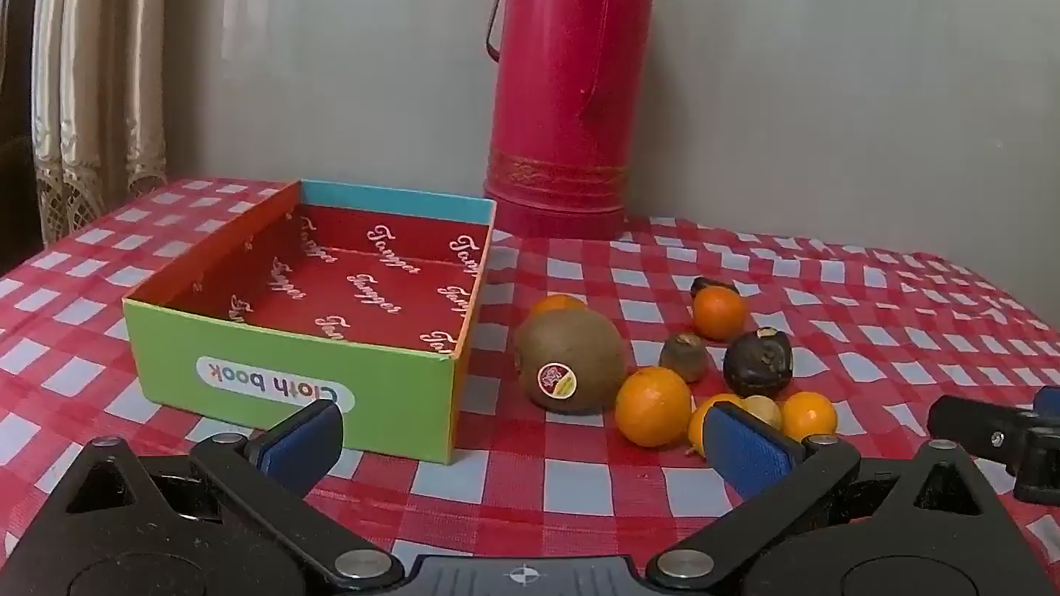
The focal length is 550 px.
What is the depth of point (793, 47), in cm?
58.4
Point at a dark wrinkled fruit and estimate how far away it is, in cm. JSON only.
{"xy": [759, 361], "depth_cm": 31.0}
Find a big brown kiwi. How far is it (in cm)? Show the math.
Location: (571, 354)
Edge pixels: (514, 360), (625, 360)
Apparent size = 625 - 514 = 111 px
Real size ≈ 5.8 cm
Distance from the camera = focal length * real size / apparent size = 550 * 5.8 / 111 = 28.7 cm
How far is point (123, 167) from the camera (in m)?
0.582
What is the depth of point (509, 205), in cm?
52.5
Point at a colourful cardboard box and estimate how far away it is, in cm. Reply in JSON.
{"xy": [339, 291], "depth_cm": 37.5}
